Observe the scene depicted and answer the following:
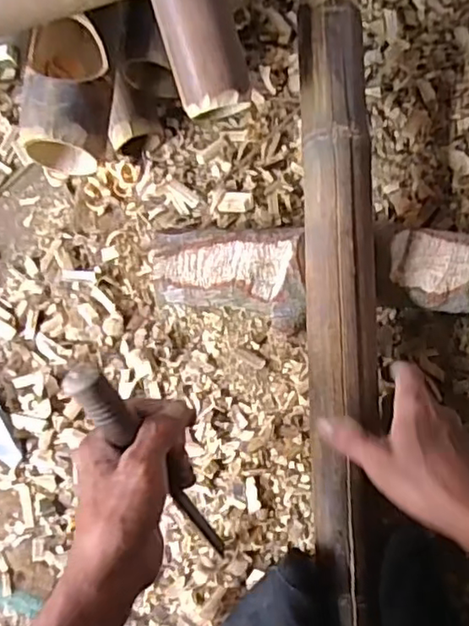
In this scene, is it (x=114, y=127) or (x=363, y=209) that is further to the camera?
(x=114, y=127)

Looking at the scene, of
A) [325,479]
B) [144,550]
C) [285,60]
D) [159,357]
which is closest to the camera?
[144,550]

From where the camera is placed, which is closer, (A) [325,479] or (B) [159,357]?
(A) [325,479]

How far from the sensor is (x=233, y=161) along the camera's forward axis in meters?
0.64

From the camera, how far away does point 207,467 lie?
56.6 centimetres

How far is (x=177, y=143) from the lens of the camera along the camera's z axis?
64.8cm

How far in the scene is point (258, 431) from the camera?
1.866 ft

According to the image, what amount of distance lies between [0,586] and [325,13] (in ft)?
1.88

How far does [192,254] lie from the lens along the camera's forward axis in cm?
55.9

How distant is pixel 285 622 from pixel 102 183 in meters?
0.44

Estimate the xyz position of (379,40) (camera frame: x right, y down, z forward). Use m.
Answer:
(0.153, -0.276, 0.656)

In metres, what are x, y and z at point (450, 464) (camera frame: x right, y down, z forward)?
(0.150, 0.105, 0.401)

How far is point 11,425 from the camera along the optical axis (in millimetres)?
587

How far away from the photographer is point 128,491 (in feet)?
1.26

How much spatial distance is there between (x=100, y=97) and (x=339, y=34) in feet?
0.68

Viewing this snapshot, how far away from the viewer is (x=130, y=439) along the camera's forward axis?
1.383 feet

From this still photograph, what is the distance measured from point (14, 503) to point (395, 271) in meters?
0.41

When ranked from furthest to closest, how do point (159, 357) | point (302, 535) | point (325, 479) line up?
point (159, 357) → point (302, 535) → point (325, 479)

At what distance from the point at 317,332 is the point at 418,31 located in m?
0.37

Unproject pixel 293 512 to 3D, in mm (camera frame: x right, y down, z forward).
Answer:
(56, 187, 551)

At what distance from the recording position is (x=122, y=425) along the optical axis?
1.367 ft

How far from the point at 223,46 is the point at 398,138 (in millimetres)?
230
